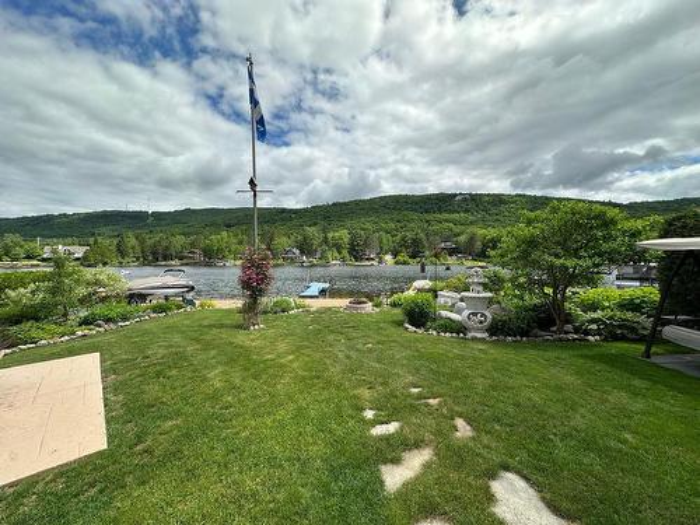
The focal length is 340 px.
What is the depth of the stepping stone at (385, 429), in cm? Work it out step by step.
Edges: (369, 432), (400, 426)
Physical span ~ 38.0 cm
Span in the image = sqrt((400 - 369)**2 + (432 - 426)**2) = 32 px
Depth = focal length * physical span / span in the image = 340 * 38.0 / 32 = 403.8 cm
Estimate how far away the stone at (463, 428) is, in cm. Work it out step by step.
Edges: (461, 417), (461, 438)
Physical span ~ 24.3 cm
Span in the image = 438 - 417 = 21 px
Depth = focal length * physical span / span in the image = 340 * 24.3 / 21 = 393.4 cm
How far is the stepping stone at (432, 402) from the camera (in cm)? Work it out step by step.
Edges: (420, 402), (442, 401)
Physical span ~ 31.2 cm
Span in the image = sqrt((442 - 420)**2 + (402 - 401)**2) = 22 px
Depth = focal length * physical span / span in the image = 340 * 31.2 / 22 = 482.2 cm
